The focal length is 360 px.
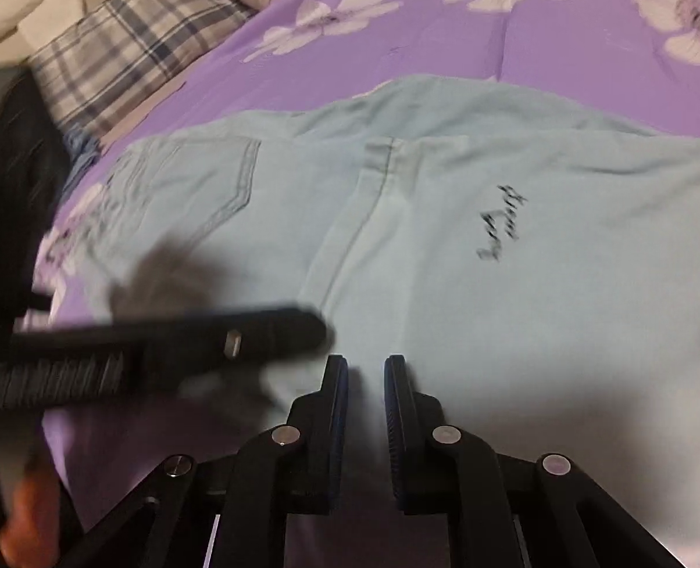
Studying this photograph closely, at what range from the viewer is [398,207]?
16.7cm

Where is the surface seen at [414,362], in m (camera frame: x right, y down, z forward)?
(0.023, 0.028, 0.123)

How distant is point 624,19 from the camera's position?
0.705 ft

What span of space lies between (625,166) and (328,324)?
15.9 centimetres

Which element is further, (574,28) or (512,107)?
(574,28)

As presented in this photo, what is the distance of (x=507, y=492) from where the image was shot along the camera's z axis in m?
0.06

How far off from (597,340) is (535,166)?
0.09m

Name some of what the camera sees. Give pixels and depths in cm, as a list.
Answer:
- pants [544,284]: 12.0 cm
- plaid pillow [138,34]: 51.8 cm

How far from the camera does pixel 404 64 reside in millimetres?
272

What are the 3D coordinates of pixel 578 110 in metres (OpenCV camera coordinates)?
(0.122, -0.094, 0.148)

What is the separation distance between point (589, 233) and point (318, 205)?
131 mm

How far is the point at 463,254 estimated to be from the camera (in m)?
0.14

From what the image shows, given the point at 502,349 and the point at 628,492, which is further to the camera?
the point at 502,349

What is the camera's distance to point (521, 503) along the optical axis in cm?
6.3

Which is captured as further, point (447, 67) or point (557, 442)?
point (447, 67)

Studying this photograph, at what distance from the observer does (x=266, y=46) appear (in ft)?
1.53

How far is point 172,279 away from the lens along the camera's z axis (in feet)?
0.62

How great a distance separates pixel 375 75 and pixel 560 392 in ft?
0.93
